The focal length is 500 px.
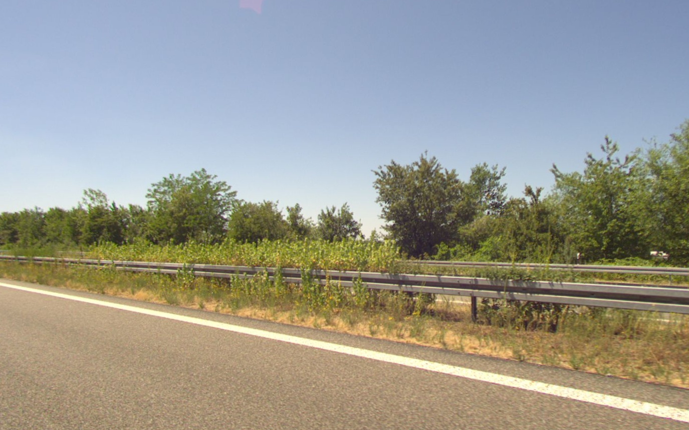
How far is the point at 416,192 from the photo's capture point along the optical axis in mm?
34958

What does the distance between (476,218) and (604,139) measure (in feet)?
31.3

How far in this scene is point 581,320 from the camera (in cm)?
678

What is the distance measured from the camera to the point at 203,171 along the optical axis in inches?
2249

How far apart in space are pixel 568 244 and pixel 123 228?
6122 cm

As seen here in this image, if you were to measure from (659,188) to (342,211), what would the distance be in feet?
83.9

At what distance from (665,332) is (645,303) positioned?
0.53 metres

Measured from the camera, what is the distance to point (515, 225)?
99.5 feet

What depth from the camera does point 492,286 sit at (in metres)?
7.82

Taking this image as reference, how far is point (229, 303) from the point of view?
11.4 m

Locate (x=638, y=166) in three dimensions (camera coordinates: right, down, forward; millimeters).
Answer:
(15333, -2464, 25697)

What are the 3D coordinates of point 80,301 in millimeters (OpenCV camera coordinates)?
(-6488, 2082, 12493)

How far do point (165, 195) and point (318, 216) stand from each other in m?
25.6

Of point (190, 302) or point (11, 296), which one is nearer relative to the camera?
point (190, 302)

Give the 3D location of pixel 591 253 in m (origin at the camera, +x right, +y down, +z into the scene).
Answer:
(14.92, 2.22, 29.63)

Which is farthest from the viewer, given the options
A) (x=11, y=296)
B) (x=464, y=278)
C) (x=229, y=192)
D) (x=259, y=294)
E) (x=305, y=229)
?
(x=229, y=192)

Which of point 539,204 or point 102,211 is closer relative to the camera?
point 539,204

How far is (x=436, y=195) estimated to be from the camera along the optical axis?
3435cm

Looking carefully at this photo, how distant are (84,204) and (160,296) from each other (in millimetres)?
77881

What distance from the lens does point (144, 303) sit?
11918 mm

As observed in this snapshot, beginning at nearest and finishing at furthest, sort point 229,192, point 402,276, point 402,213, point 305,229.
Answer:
point 402,276
point 402,213
point 305,229
point 229,192

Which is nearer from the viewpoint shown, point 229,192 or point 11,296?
point 11,296

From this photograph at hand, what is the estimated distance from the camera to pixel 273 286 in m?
10.9
